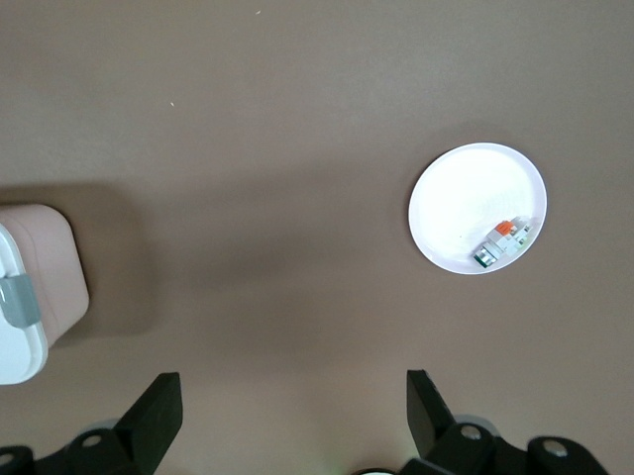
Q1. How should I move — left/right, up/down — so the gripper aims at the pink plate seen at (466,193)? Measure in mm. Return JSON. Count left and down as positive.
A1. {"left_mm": -218, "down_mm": -80}

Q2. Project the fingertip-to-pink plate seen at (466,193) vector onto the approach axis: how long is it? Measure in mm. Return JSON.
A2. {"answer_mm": 377}

